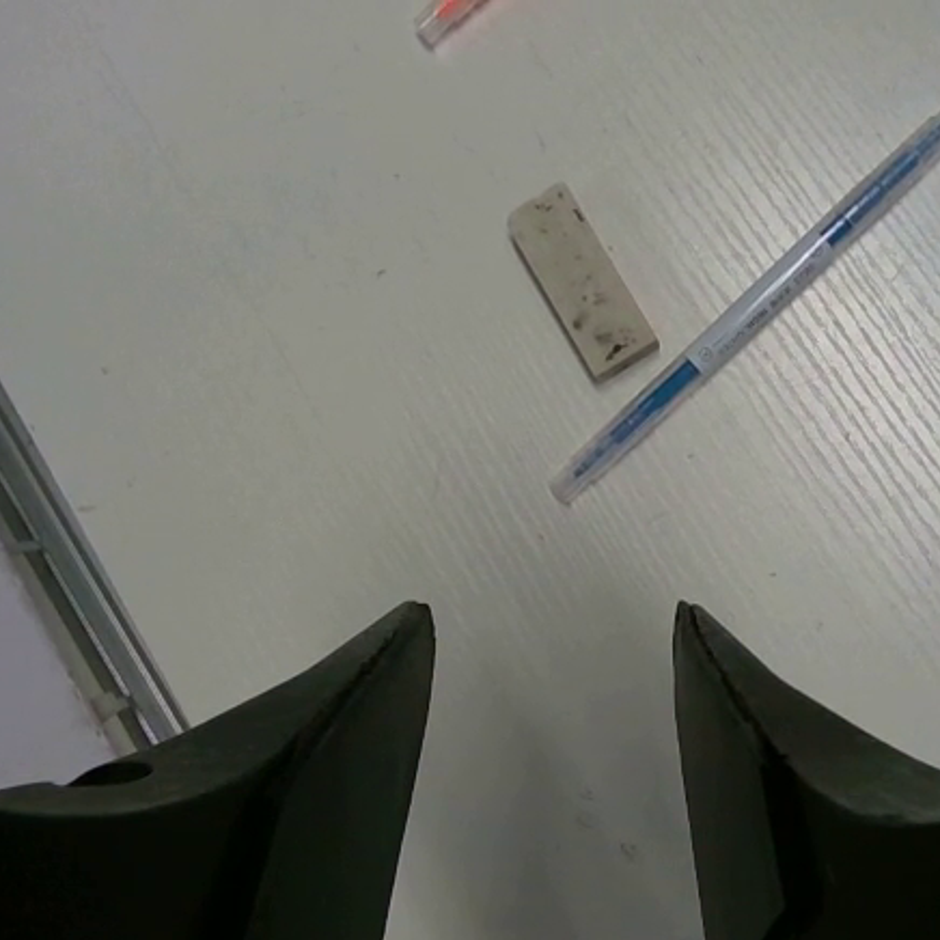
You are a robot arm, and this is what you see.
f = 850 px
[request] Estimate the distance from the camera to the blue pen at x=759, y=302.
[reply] From where the picture was taken, the blue pen at x=759, y=302 is about 23.5 cm away.
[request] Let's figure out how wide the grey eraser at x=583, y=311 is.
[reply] To fit around the grey eraser at x=583, y=311, the fingers should spread 2.1 cm.
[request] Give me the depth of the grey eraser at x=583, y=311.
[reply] The grey eraser at x=583, y=311 sits 23.7 cm from the camera.
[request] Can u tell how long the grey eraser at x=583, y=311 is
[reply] Lengthwise, the grey eraser at x=583, y=311 comes in at around 5.6 cm.
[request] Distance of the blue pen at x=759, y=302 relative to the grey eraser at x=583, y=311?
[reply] Measured point to point, the grey eraser at x=583, y=311 and the blue pen at x=759, y=302 are 4.9 cm apart.
